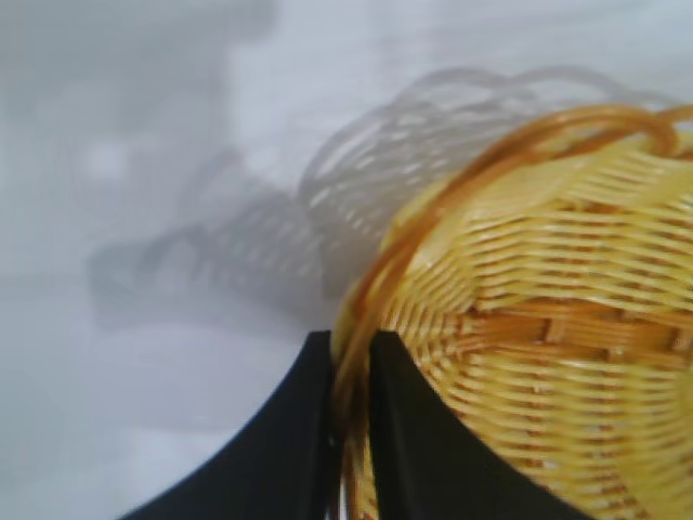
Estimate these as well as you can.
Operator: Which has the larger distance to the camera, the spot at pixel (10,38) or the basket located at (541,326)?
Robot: The basket located at (541,326).
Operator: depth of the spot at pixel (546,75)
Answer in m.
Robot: 0.142 meters.
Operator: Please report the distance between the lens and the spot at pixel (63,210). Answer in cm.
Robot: 12.6 centimeters.
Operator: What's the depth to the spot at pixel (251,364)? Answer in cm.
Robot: 15.0 centimeters.
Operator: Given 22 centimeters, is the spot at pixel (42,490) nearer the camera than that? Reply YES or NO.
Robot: YES.
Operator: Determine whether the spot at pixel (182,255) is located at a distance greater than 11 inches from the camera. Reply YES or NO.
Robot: NO.
